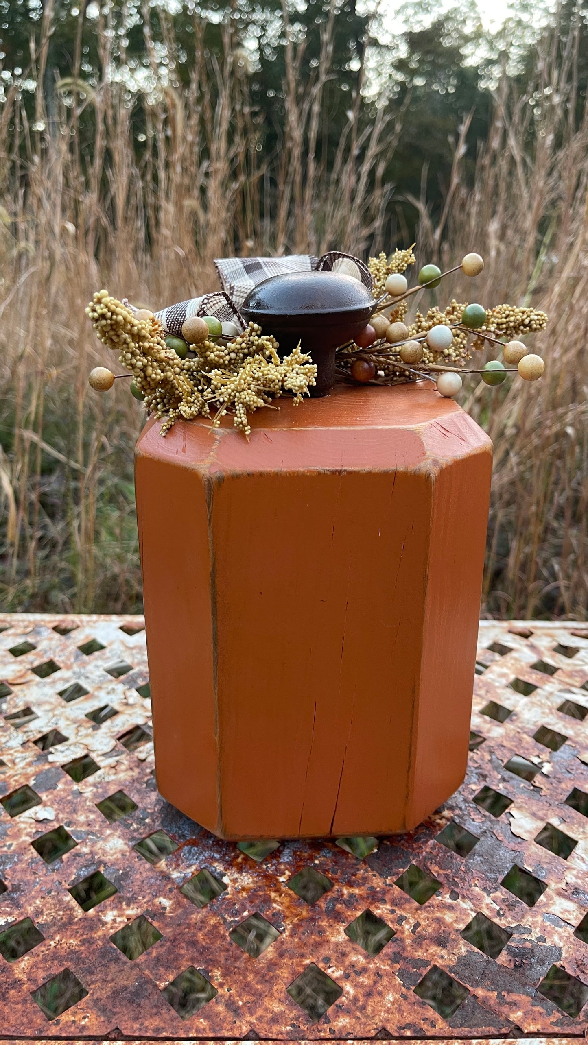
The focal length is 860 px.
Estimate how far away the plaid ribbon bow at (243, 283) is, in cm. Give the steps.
Endpoints: (158, 311), (372, 293)
True size ~ 5.8 cm
Apparent size = sqrt((372 - 158)**2 + (311 - 293)**2) = 215 px
Distance = focal length * true size / apparent size = 860 * 5.8 / 215 = 23.2 cm
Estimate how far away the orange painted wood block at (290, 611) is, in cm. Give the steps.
Endpoints: (336, 384), (336, 835)
True size ~ 10.7 cm
Apparent size = 835 - 384 = 451 px
Distance = focal length * true size / apparent size = 860 * 10.7 / 451 = 20.4 cm
